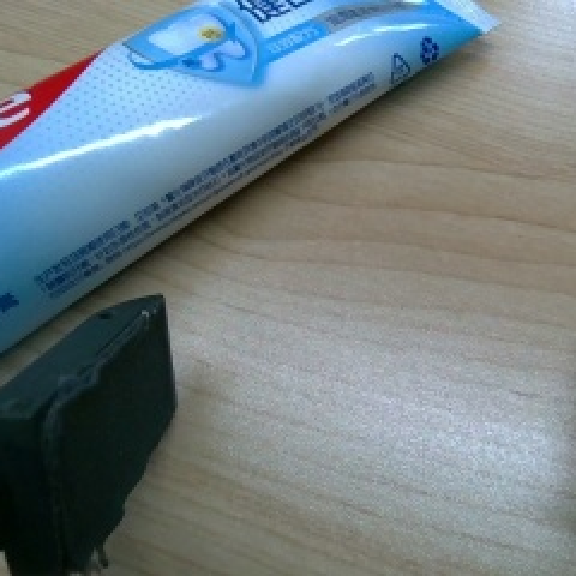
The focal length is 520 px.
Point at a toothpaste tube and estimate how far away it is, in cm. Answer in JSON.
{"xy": [13, 210], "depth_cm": 8.9}
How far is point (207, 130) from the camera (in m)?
0.10
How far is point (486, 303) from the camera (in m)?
0.11
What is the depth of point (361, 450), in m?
0.10
